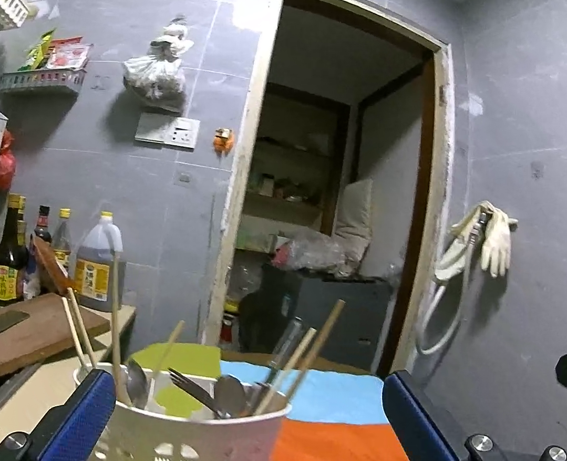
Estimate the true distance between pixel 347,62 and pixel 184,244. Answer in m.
Just about 1.56 metres.
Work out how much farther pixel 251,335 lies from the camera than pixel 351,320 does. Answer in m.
Around 0.40 metres deeper.
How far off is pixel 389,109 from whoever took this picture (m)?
Looks like 1.82 metres.
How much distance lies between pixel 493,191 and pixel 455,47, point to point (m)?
0.69 metres or so.
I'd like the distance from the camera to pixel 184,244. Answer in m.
Approximately 0.86 metres.
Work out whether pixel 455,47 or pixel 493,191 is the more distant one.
pixel 455,47
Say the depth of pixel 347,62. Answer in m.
Approximately 1.77 metres.
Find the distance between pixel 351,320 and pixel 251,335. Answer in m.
Roughly 0.67 metres.
